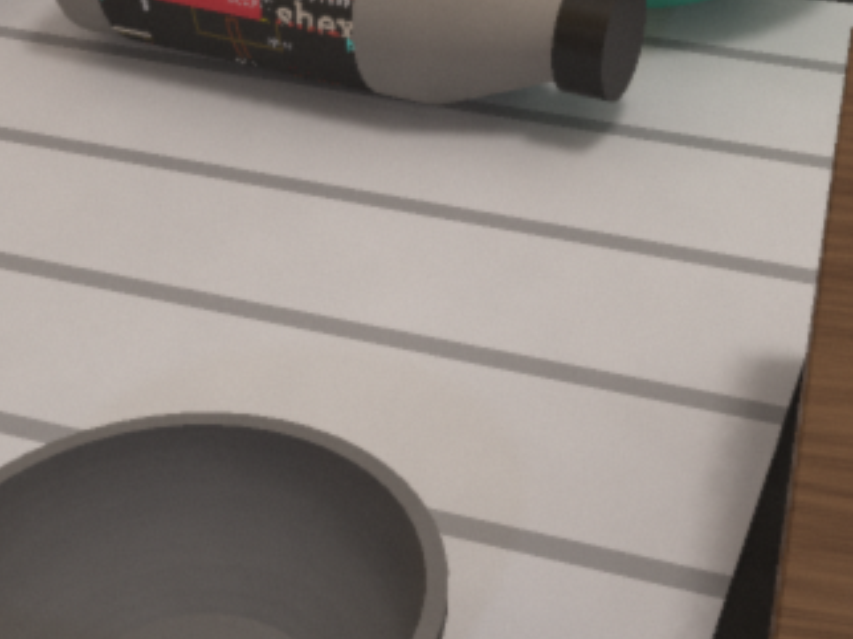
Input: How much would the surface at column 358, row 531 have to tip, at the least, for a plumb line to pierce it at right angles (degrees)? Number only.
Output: 65
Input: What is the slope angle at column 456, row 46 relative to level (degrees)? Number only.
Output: 89
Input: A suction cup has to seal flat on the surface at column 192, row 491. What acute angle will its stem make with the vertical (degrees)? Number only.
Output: 63
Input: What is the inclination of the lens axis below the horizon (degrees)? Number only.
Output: 35
